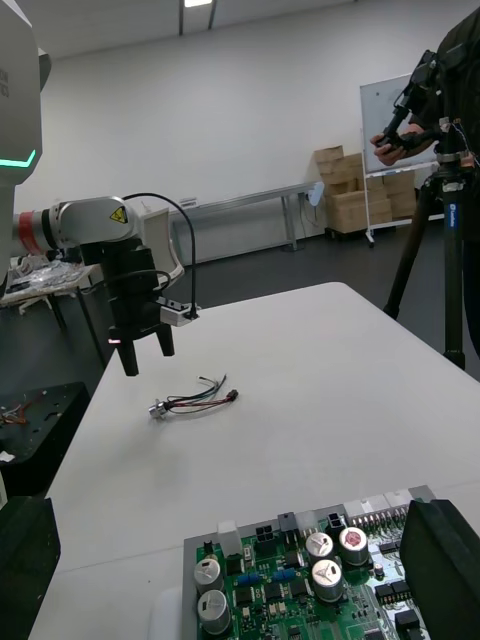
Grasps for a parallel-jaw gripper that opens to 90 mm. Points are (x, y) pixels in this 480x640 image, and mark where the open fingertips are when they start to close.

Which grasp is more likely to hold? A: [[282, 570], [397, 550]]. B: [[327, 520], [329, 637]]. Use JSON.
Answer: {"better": "A", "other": "blocked"}

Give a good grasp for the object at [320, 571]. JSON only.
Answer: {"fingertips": [[294, 576], [383, 551]]}

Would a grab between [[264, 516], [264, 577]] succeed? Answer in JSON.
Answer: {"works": true}

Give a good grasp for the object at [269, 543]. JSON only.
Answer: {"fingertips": [[263, 512], [265, 583]]}

